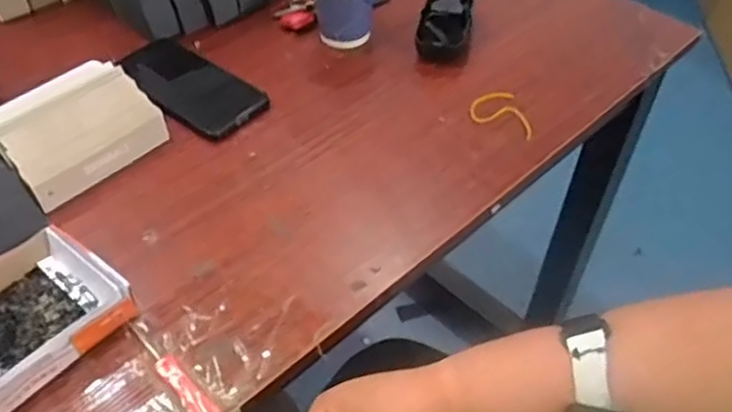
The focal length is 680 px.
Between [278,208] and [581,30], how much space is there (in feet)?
1.295

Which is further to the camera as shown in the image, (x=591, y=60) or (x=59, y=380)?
(x=591, y=60)

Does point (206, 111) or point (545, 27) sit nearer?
point (206, 111)

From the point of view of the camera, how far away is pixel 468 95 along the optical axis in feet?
2.223

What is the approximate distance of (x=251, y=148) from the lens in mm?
632

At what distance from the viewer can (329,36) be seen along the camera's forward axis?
28.48 inches

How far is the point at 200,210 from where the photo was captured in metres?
0.578

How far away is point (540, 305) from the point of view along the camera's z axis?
1.199 m

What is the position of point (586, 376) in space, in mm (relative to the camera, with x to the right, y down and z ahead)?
(124, 95, 373)

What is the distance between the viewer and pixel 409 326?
136.6cm

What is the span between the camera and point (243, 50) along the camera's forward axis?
28.99 inches

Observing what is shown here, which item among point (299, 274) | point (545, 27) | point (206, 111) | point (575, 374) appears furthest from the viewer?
point (545, 27)

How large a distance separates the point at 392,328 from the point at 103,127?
85.7cm

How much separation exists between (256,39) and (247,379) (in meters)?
0.420

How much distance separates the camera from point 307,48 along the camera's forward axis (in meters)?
0.738

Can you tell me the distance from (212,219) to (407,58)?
0.281 metres

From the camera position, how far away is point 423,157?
61.8 cm

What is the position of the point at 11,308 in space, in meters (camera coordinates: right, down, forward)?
(-0.263, 0.076, 0.507)

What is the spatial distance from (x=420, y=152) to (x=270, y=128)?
0.148 metres

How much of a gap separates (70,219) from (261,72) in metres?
0.247

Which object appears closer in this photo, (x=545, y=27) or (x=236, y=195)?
(x=236, y=195)

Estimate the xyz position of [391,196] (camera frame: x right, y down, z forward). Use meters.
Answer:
(0.023, -0.008, 0.589)

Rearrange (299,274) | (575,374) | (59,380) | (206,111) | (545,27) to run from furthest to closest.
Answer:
(545,27) → (206,111) → (299,274) → (59,380) → (575,374)
